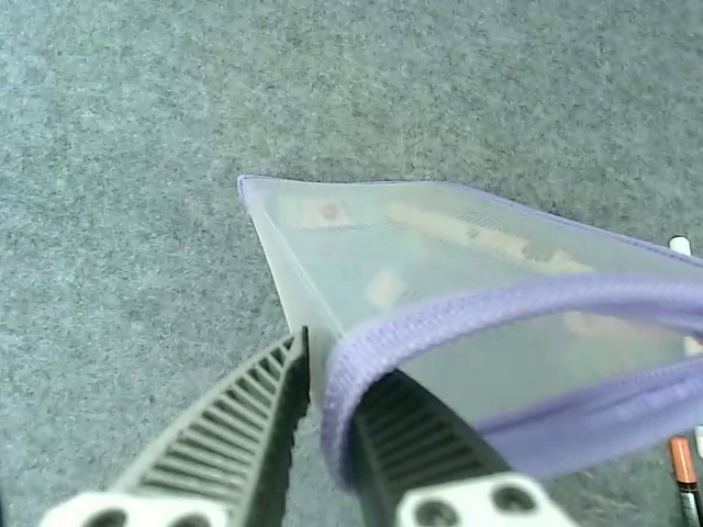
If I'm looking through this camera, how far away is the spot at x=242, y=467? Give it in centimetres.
Around 9 centimetres.
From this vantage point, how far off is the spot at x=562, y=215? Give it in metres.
Around 0.33 metres.
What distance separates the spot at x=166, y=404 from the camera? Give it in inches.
Around 11 inches.
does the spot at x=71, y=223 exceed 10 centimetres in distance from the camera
Yep.
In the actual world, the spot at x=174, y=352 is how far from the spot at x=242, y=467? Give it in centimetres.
Around 22 centimetres.
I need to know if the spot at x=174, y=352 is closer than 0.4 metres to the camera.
Yep.
